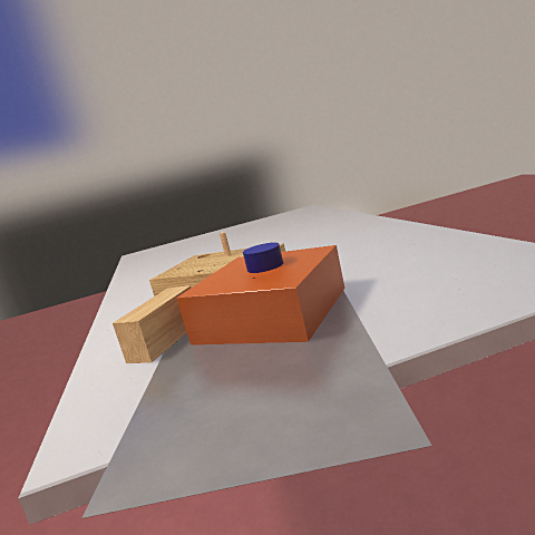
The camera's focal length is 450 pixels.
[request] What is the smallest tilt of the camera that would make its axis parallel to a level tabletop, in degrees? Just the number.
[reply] 14
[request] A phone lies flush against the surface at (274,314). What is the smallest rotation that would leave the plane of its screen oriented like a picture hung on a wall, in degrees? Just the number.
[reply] 0
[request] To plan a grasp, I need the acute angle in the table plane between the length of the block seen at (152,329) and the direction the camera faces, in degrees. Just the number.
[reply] 26
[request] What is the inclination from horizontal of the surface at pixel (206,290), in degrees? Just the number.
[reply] 1
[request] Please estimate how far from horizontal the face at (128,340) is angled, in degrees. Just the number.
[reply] 90
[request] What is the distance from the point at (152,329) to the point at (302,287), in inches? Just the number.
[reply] 7.7
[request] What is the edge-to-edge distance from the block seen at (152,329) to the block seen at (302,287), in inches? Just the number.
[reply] 1.1
